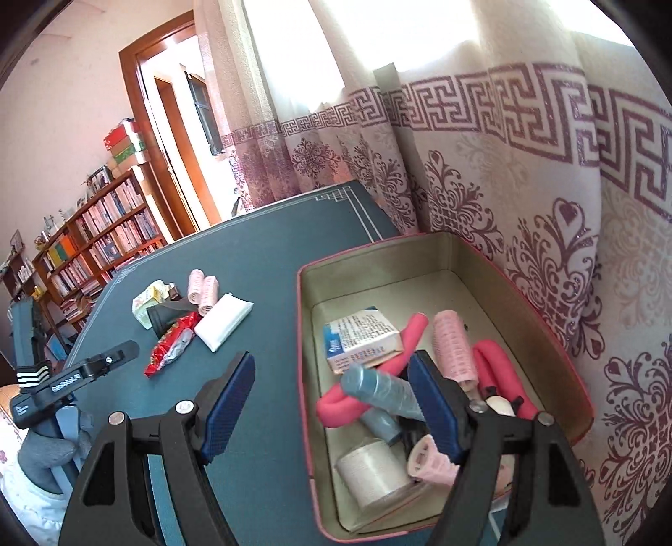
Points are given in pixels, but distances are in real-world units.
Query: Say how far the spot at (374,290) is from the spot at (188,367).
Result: About 0.249 m.
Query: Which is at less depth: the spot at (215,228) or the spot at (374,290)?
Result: The spot at (374,290).
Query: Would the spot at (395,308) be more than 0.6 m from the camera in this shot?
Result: No.
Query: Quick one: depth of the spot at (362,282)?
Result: About 0.291 m.
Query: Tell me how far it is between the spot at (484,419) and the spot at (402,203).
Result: About 0.299 m.
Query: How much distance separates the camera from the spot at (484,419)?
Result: About 0.063 m.
